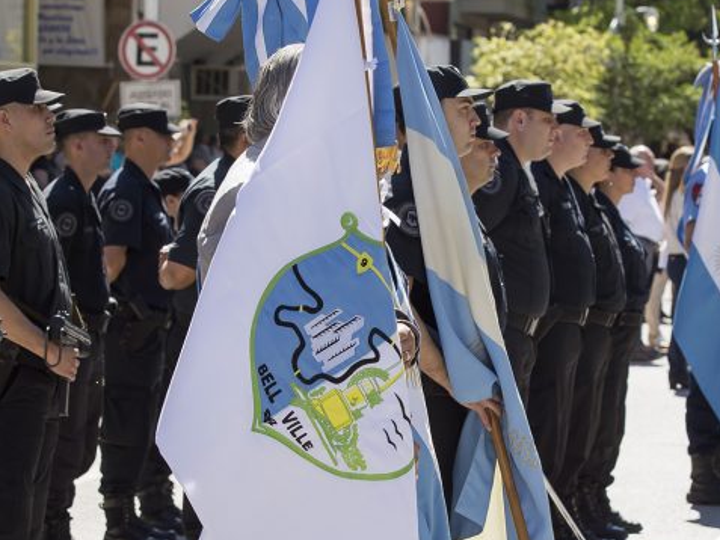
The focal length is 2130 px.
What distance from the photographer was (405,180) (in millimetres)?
7401

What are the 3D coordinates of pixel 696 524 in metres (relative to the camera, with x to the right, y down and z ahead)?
(1.76, 1.33, 11.03)

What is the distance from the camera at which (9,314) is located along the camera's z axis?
6.84 meters

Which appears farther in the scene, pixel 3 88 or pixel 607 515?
pixel 607 515

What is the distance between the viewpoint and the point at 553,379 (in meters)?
9.35

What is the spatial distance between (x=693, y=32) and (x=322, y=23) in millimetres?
52546

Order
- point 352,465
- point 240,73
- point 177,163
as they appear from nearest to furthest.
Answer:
point 352,465
point 177,163
point 240,73

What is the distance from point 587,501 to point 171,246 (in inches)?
104

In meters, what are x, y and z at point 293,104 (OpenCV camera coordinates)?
(-0.15, -0.37, 4.74)

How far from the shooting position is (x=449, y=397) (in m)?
7.13

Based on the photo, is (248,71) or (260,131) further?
(248,71)

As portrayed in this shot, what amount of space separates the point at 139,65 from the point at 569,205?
12205mm

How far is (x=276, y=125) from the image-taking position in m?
4.74

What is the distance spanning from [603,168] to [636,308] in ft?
2.49

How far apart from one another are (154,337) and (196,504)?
5787 mm

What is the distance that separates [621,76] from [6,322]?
118ft

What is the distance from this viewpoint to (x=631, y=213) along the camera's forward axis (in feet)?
64.4

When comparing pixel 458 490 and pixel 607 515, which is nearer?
pixel 458 490

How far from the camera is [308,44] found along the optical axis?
4.82m

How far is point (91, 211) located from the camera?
8.90 m

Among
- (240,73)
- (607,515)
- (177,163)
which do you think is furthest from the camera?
(240,73)

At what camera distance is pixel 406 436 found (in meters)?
4.76

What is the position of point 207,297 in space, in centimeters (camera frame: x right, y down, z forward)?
(-33, 6, 458)
